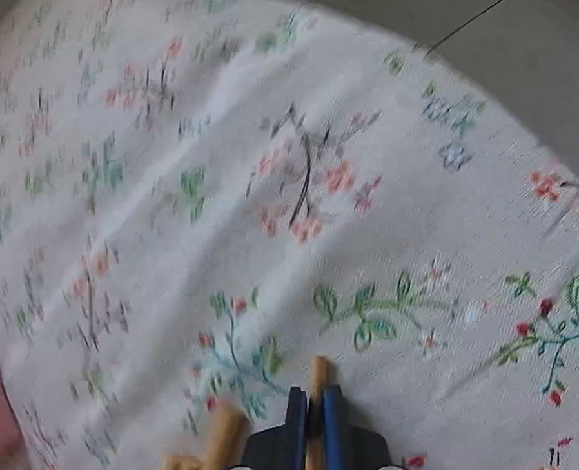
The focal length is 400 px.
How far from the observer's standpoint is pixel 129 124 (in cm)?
18.6

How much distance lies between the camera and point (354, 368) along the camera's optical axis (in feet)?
0.382

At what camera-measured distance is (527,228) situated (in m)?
0.106

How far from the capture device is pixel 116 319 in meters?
0.158

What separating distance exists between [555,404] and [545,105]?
45.2cm

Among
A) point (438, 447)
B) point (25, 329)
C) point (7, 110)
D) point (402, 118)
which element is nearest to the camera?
point (438, 447)

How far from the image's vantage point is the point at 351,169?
0.133 m

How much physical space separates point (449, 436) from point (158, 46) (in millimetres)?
226

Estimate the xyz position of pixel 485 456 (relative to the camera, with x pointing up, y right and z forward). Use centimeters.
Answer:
(-6.4, 5.8, 9.4)

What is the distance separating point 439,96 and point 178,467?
167 millimetres

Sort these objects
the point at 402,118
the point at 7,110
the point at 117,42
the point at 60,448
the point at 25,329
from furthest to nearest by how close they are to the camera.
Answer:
the point at 7,110 > the point at 117,42 > the point at 25,329 > the point at 60,448 > the point at 402,118

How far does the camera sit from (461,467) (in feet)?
0.314

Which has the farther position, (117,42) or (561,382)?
(117,42)

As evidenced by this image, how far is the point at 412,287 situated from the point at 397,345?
18mm

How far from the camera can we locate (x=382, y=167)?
0.128 metres

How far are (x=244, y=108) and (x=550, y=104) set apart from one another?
436 millimetres

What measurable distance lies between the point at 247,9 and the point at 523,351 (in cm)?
20.4

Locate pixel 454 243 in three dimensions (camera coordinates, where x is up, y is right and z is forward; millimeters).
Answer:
(-1, 50, 114)

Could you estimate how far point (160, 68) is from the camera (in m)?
0.189

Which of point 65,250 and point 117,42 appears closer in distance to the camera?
point 65,250

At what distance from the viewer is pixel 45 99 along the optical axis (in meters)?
0.231

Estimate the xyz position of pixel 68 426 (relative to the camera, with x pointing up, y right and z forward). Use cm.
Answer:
(-8.9, -11.2, 15.8)
